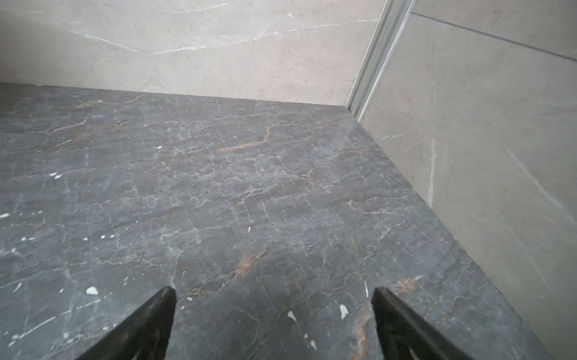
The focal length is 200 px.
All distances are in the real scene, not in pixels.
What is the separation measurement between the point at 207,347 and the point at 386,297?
0.14 m

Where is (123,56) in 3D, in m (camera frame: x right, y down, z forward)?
(-0.266, -0.200, 0.349)

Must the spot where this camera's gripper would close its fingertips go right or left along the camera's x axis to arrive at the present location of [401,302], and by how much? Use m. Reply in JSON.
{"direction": "right", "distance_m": 0.047}

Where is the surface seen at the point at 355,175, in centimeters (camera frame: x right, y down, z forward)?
(12.0, -0.7, 30.9)

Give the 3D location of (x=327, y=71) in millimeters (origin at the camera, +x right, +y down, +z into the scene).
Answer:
(103, -209, 416)

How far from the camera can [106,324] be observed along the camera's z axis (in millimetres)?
147

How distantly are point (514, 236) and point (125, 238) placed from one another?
0.43 meters

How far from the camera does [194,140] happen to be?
304mm

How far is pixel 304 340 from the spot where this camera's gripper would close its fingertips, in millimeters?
97

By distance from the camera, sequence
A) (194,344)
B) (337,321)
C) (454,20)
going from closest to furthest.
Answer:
1. (194,344)
2. (337,321)
3. (454,20)

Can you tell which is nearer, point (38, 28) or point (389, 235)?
point (389, 235)

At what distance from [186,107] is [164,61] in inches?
3.42

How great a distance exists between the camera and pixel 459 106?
29.9 cm

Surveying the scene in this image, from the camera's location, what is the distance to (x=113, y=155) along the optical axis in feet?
0.84

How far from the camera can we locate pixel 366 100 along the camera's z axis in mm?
459

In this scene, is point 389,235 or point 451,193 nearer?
point 389,235

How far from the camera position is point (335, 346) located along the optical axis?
161 millimetres

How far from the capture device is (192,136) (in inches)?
12.18

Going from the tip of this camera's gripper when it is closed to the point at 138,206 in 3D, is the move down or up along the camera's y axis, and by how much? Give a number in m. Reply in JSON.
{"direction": "up", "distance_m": 0.025}

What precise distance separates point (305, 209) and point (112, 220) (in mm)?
204

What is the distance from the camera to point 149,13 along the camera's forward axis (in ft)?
1.04

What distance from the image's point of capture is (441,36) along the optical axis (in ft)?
1.05

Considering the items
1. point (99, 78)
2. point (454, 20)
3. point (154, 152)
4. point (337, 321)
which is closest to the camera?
point (337, 321)

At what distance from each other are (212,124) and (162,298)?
0.29 m

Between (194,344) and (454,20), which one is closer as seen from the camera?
(194,344)

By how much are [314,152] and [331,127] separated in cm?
9.8

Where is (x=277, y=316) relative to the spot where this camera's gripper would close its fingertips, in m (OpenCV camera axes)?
(-0.001, 0.055, 0.073)
